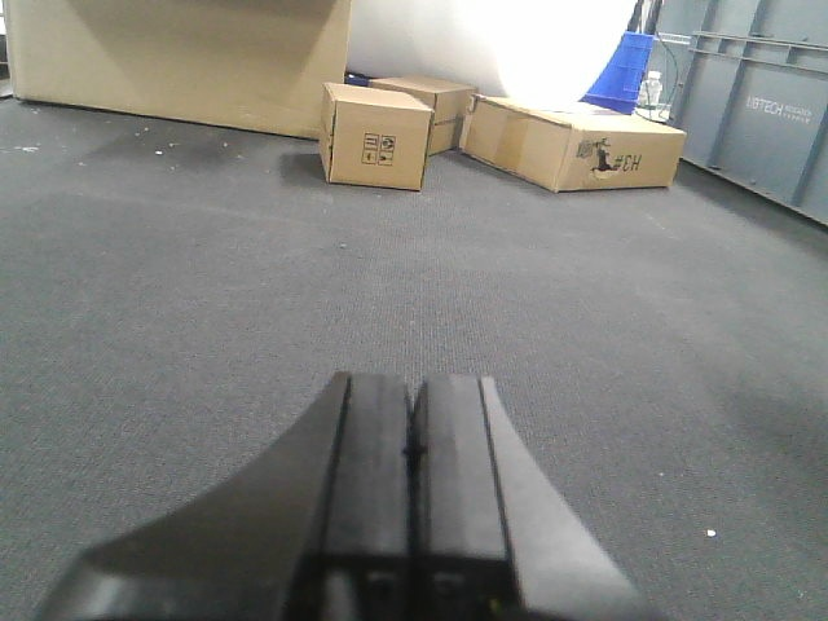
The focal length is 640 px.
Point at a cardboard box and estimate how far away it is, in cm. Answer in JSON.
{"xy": [593, 148], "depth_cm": 87.6}
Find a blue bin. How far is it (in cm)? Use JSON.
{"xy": [613, 91], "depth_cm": 150.3}
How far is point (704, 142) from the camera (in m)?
1.140
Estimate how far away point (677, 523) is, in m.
0.308
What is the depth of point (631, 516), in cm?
30.7
